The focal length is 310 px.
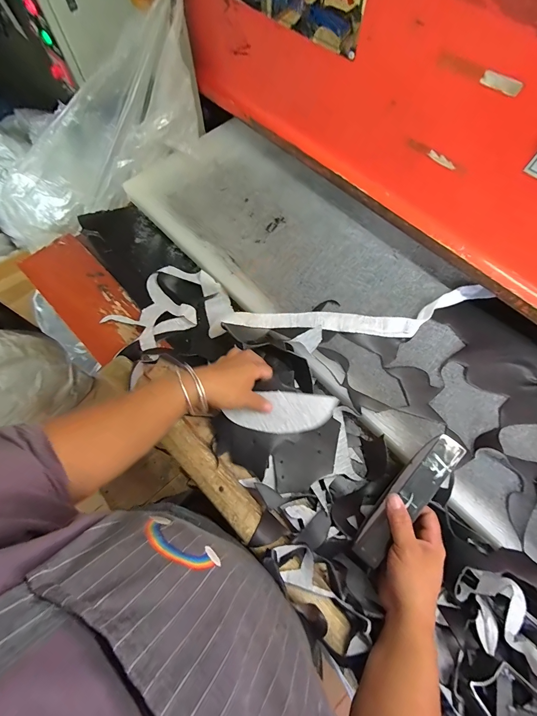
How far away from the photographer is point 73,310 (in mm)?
521

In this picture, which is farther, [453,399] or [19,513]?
[453,399]

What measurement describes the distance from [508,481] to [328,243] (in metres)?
0.458

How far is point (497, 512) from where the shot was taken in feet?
1.360

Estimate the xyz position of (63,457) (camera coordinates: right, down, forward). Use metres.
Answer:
(-0.206, 0.100, 0.318)

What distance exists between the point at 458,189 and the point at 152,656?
575 millimetres

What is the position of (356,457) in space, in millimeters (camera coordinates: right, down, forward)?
(132, 148, 470)

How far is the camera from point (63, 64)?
88.8 centimetres

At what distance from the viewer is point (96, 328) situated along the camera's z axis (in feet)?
1.738

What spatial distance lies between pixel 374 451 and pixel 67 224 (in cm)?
89.4

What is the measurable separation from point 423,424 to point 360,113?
475mm

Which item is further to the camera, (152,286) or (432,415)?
(152,286)

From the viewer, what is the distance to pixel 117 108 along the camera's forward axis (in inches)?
25.09

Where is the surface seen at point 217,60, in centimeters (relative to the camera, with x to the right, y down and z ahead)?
(-9.5, -55.4, 58.5)

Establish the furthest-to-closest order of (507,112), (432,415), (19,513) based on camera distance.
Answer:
(432,415) → (507,112) → (19,513)

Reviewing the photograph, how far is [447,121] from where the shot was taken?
0.395 metres

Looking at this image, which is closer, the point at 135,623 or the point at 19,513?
the point at 135,623

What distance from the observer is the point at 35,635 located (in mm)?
146

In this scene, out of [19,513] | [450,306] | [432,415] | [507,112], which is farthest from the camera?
[450,306]

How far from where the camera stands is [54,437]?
31.1 cm

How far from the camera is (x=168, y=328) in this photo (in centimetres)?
52.2

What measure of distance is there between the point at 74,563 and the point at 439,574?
36.2 centimetres

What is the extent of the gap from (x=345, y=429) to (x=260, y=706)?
1.128ft
